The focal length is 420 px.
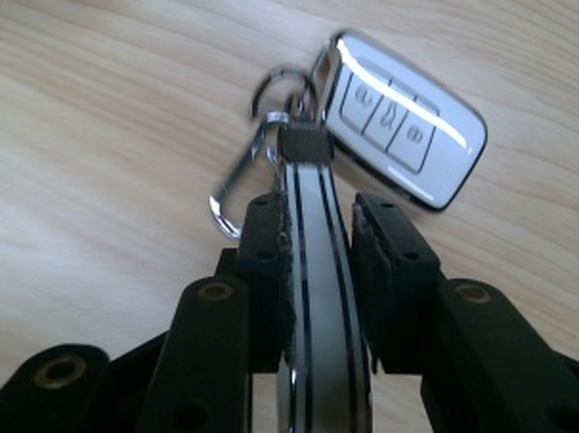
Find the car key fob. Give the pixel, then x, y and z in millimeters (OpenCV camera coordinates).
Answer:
[402,119], at (38, -33, 140)

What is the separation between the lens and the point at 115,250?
145 millimetres

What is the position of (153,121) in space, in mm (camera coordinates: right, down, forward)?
(-48, -34, 145)

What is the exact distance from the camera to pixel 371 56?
14.2 centimetres

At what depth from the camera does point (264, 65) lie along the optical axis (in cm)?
14.9

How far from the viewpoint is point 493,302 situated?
71 millimetres

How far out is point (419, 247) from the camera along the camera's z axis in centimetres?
8.0

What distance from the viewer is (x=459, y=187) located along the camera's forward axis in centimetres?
14.5

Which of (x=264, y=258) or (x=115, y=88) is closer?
(x=264, y=258)

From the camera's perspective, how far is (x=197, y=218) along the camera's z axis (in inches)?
5.85

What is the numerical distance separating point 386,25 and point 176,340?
0.139 meters

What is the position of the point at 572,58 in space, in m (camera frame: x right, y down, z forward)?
(0.113, -0.063, 0.164)

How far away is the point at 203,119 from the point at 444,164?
8.5cm

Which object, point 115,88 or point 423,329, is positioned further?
point 115,88

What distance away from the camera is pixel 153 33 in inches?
5.63

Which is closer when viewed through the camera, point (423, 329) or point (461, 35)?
point (423, 329)

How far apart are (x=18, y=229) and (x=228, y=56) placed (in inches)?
3.72

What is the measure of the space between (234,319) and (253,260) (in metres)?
0.014
